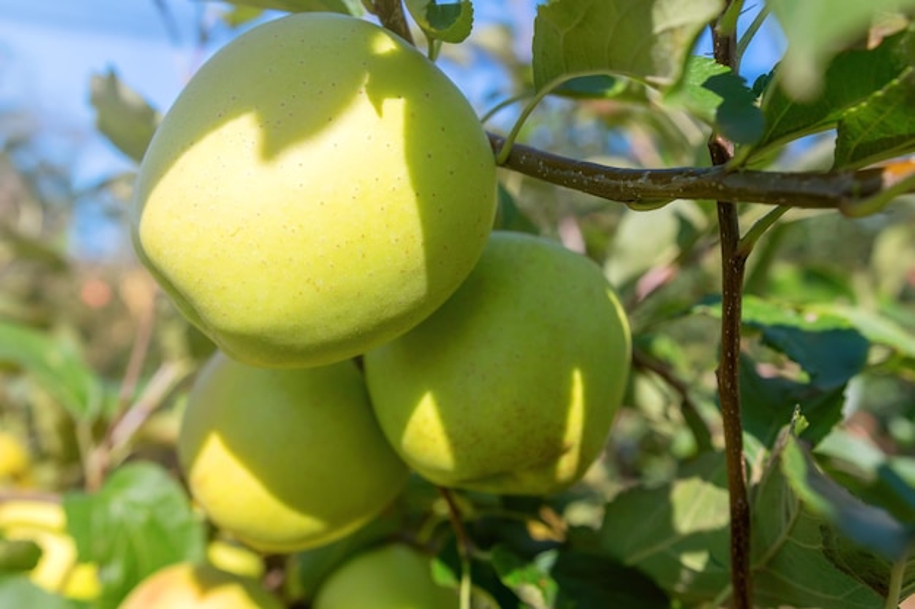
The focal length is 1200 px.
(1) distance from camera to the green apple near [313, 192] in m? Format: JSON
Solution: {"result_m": 0.250}
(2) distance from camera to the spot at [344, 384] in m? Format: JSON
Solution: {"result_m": 0.336}
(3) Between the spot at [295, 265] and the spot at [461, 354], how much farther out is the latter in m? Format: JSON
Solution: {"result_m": 0.040}
